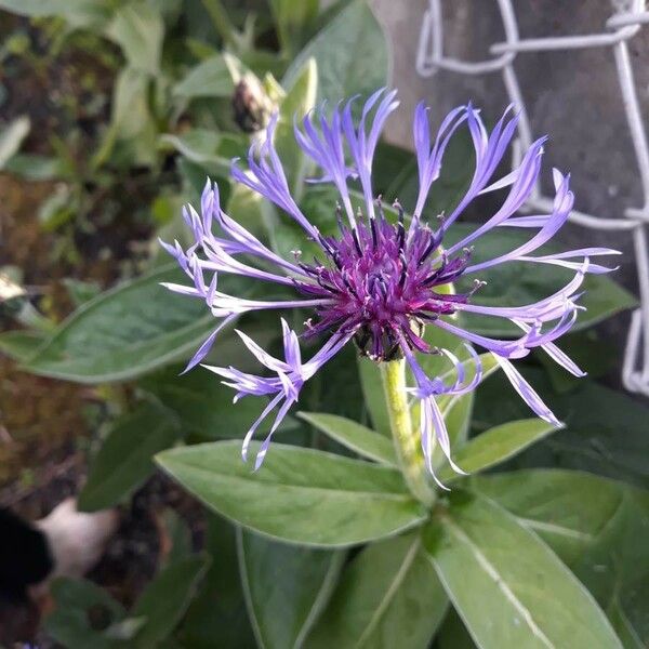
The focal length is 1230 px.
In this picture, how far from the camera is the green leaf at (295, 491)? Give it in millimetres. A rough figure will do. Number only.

199

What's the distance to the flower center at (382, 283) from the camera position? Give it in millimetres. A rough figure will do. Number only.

163

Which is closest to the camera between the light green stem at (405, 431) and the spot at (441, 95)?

light green stem at (405, 431)

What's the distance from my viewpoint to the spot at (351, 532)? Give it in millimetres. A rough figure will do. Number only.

196

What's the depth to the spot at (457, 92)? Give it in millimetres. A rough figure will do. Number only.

257

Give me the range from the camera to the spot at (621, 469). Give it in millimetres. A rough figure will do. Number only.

232

